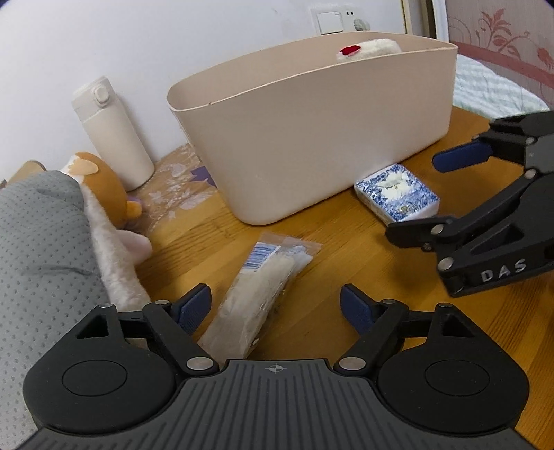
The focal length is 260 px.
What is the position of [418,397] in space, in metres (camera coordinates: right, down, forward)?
(0.032, 0.039, 0.044)

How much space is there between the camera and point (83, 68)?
0.248m

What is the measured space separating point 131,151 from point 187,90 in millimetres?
127

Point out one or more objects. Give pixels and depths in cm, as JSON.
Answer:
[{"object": "white flask", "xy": [113, 131], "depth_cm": 28.4}]

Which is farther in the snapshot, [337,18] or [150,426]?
[337,18]

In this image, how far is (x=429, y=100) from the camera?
0.191 m

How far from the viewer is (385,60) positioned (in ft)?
0.468

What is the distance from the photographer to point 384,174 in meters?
0.211

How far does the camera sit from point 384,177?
209mm

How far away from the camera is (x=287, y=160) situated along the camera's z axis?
17.7cm

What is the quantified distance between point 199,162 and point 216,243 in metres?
0.174

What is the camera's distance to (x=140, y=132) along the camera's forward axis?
0.367m

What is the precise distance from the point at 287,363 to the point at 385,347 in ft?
0.105

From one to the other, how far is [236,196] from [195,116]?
0.072 metres

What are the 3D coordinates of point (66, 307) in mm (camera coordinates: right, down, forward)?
(-97, 36, 85)

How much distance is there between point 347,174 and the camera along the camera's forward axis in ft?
0.688

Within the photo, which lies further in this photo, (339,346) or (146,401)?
(339,346)

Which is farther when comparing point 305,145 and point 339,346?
point 305,145
